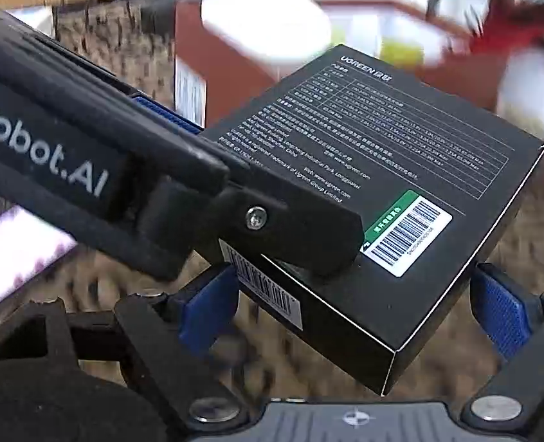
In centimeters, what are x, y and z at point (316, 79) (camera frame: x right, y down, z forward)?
(1.6, -5.1, 16.7)

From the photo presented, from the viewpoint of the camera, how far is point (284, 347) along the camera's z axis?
10.64 inches

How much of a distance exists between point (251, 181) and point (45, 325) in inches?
2.03

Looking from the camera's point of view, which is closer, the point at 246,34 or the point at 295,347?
the point at 295,347

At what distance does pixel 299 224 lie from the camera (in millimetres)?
106

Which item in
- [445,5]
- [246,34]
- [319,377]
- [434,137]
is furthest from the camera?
[445,5]

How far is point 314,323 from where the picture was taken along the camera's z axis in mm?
129

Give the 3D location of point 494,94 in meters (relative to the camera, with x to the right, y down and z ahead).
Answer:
(0.228, -0.128, 0.444)

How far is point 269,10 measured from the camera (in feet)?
1.407

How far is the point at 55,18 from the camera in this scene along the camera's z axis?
630mm

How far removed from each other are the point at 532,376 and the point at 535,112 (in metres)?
0.472

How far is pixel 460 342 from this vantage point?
27.8 centimetres

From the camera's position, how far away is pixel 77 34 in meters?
0.610

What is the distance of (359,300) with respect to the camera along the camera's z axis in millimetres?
117

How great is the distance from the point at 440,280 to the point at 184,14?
357 millimetres

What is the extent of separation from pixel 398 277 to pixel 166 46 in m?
0.555

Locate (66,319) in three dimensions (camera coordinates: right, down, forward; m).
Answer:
(-0.041, 0.020, 0.088)

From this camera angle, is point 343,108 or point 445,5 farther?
point 445,5

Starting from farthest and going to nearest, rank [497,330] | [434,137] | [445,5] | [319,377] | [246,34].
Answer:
[445,5] → [246,34] → [319,377] → [434,137] → [497,330]

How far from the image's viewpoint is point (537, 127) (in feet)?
1.432

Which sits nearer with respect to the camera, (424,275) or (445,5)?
(424,275)

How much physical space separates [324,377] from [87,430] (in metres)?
0.216

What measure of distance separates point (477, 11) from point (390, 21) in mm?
118
